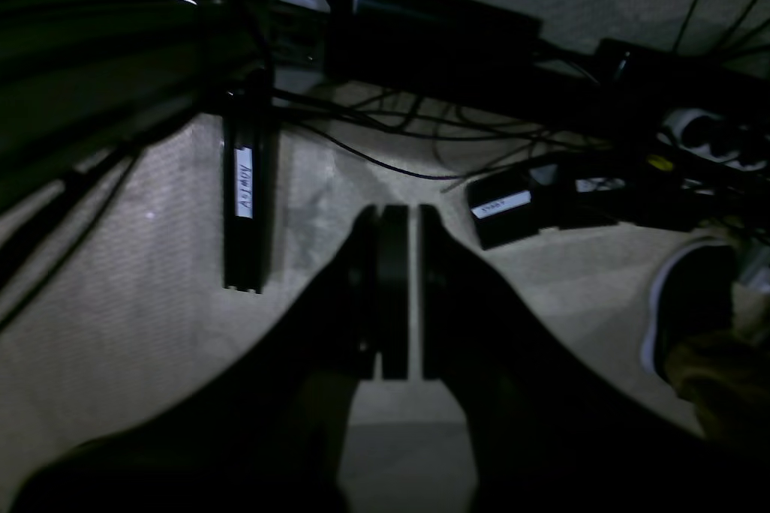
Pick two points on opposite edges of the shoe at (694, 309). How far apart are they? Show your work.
Actual span ~ 12.2 cm
Endpoints: (650, 302), (732, 316)
Span in the image = sqrt((732 - 650)**2 + (316 - 302)**2) = 83 px
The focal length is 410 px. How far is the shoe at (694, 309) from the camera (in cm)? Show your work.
Depth = focal length * actual span / span in the image = 410 * 12.2 / 83 = 60.3 cm
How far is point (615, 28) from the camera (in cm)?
46.0
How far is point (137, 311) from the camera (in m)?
0.70
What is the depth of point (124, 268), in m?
0.66
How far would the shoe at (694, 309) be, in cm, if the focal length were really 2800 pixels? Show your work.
Depth = focal length * actual span / span in the image = 2800 * 12.2 / 83 = 411.6 cm
